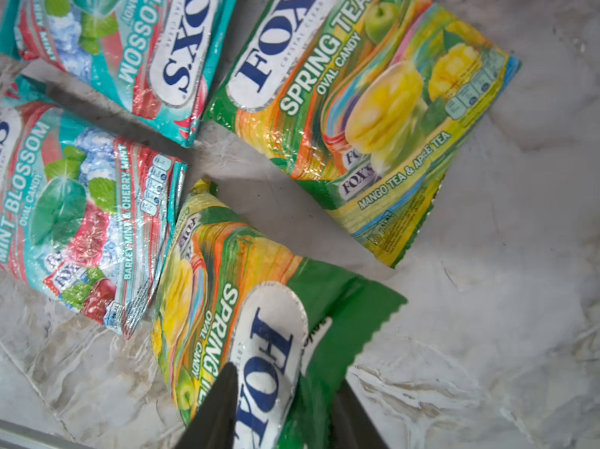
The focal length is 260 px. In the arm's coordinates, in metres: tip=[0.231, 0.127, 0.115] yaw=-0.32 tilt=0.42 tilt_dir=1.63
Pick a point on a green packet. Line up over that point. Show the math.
Green packet: pixel (221, 303)
Going straight down, the gripper lands at: (299, 288)
Error right in the picture ≈ -0.028 m
Error up in the picture ≈ 0.018 m, ignoring height (the point only appears below the landing spot because of the viewpoint)
Picture right, in the arm's axes = (cos(yaw), sin(yaw)) = (cos(-0.32), sin(-0.32)) = (0.949, -0.315)
Picture up, in the arm's axes = (-sin(yaw), cos(yaw)) = (0.315, 0.949)
Move = error right * picture right + error up * picture up = -0.028 * (0.949, -0.315) + 0.018 * (0.315, 0.949) = (-0.021, 0.026) m
New position = tip + move = (0.231, 0.127) + (-0.021, 0.026) = (0.210, 0.153) m
Length of the move = sqrt((-0.021)^2 + 0.026^2) = 0.033 m
Lined up before moving (within 0.02 m)? 0.033 >= 0.02, so no
